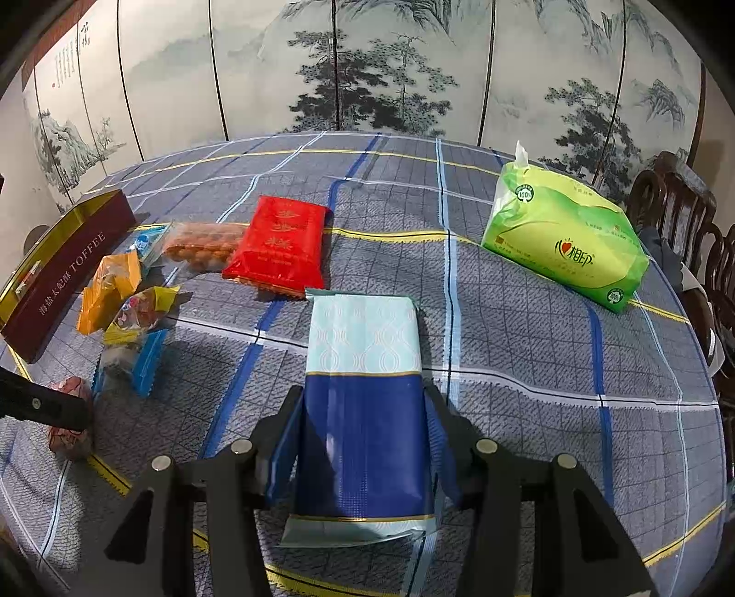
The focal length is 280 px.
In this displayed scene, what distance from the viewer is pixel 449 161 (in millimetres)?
333

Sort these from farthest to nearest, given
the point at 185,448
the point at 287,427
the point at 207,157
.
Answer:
the point at 207,157 > the point at 185,448 > the point at 287,427

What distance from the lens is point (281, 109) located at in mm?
765

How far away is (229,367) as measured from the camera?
136 mm

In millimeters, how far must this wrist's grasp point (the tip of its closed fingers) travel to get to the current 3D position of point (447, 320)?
63

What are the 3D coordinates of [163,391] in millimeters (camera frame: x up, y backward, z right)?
(-41, -124, -109)

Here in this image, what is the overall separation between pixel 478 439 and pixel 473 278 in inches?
4.69

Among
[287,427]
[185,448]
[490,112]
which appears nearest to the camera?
[287,427]

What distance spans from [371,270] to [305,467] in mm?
126

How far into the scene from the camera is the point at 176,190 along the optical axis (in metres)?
0.307

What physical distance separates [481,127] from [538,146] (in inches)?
8.56

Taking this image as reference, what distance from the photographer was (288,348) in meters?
0.143

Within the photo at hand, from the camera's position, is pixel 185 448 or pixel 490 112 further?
pixel 490 112

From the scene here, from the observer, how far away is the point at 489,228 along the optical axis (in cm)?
18.4

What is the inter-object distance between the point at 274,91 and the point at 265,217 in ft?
2.977

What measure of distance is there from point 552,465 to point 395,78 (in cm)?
98.1

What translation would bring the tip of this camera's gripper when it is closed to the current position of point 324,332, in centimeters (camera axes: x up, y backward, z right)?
(3.0, 0.0, -1.8)

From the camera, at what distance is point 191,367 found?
0.442 feet

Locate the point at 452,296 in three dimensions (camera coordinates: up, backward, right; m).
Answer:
(0.013, -0.165, 0.055)

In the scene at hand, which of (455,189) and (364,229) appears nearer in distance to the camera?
(364,229)

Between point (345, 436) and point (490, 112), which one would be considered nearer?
point (345, 436)

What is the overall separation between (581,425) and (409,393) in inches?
4.03

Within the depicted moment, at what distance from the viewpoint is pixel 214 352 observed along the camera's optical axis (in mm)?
142

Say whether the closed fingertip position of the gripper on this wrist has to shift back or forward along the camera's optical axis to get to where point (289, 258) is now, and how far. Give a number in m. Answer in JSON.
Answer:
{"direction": "forward", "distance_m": 0.035}

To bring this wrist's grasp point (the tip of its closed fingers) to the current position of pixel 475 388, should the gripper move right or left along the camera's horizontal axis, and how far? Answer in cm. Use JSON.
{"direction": "right", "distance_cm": 5.4}

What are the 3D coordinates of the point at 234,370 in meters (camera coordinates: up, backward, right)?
(-0.027, -0.134, -0.066)

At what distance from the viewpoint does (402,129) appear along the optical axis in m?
0.785
